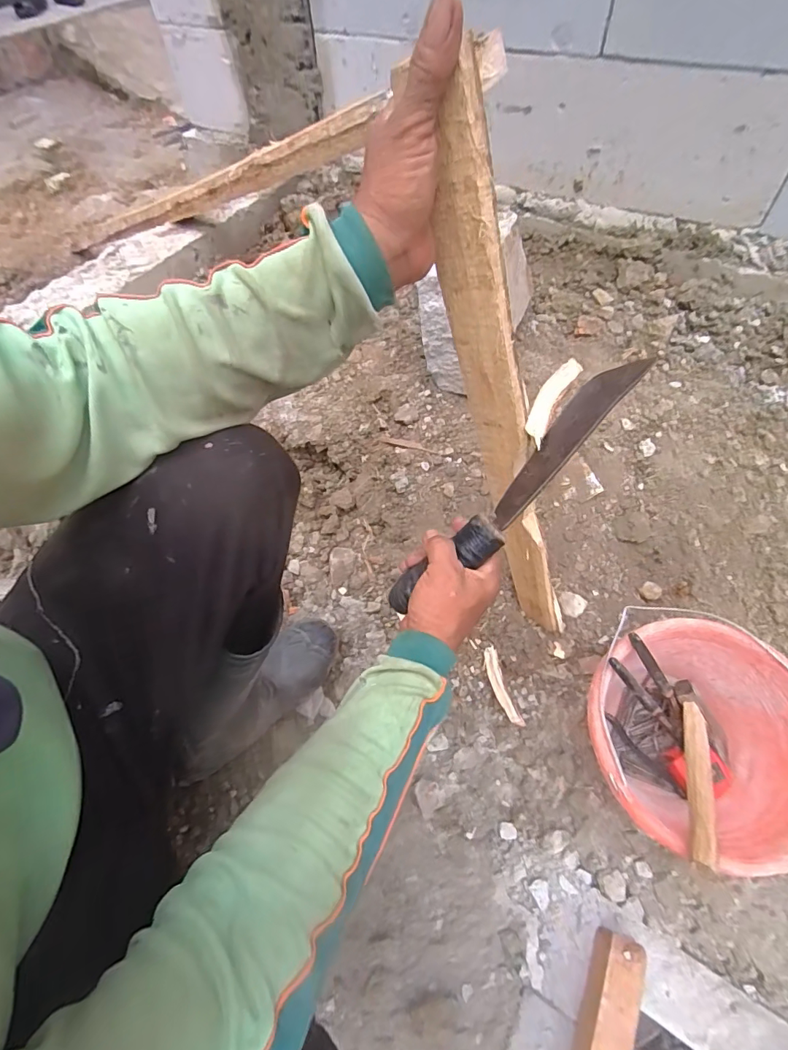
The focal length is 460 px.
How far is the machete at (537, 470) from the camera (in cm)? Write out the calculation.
Opposite edges: (649, 358), (401, 614)
Real span ≈ 33.7 cm
Span in the image = sqrt((649 - 401)^2 + (614 - 358)^2) = 356 px
Depth = focal length * real span / span in the image = 460 * 33.7 / 356 = 43.5 cm
